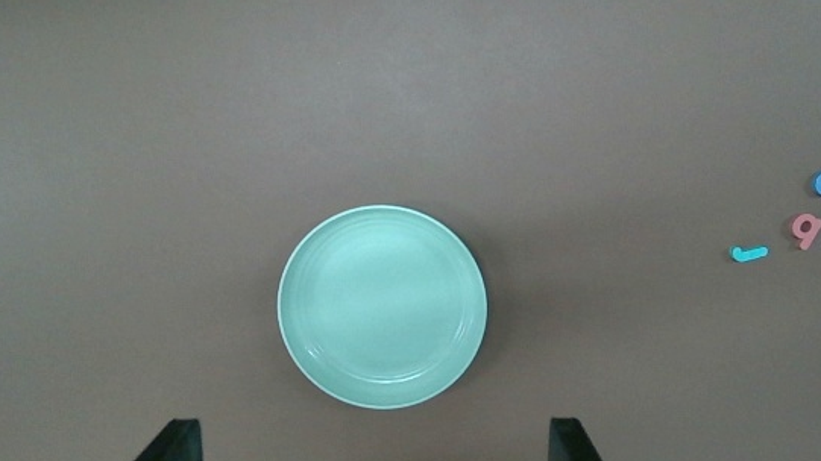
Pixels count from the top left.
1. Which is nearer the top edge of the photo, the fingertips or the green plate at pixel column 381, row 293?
the green plate at pixel column 381, row 293
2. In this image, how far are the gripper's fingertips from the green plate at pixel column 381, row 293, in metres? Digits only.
0.41
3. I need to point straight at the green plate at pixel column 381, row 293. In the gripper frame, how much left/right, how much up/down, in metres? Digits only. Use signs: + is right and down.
(-0.02, 0.06)
